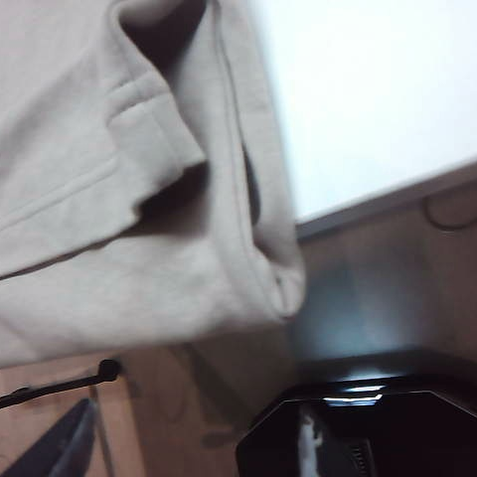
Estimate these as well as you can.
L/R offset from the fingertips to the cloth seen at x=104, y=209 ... Left 3.7 centimetres
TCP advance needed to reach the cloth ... 7.3 centimetres
